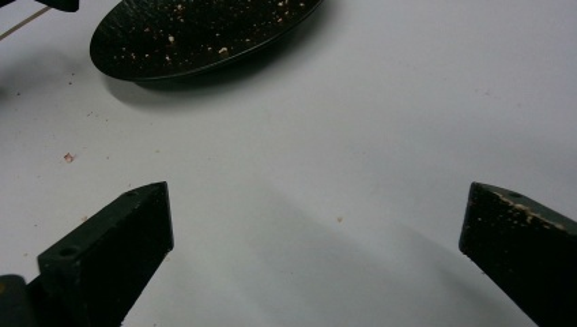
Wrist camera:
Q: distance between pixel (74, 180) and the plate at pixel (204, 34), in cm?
14.2 centimeters
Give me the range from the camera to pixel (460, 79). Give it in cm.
16.3 centimeters
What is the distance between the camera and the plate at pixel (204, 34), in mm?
236 millimeters
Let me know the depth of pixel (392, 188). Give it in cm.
13.3 centimeters
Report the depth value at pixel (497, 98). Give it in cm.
15.0 centimeters
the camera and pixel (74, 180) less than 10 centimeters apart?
no
